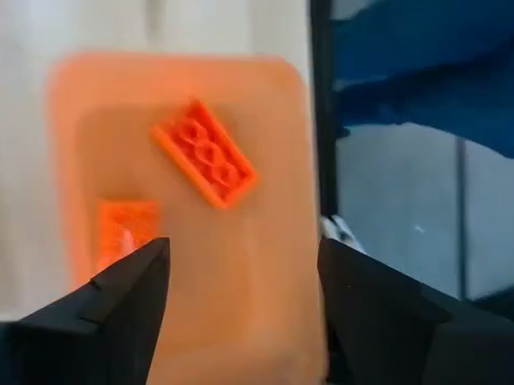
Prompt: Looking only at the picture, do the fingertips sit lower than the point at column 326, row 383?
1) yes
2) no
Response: 2

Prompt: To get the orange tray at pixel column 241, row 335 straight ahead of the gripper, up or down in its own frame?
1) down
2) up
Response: 1

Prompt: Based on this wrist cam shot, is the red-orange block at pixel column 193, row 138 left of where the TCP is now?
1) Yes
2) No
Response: 1

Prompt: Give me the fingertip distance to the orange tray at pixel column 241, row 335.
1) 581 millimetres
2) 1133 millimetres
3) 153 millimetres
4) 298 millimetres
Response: 3

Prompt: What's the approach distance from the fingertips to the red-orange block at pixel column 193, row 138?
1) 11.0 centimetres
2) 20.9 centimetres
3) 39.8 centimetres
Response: 1

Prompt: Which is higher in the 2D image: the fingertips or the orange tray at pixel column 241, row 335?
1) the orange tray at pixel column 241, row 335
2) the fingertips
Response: 2

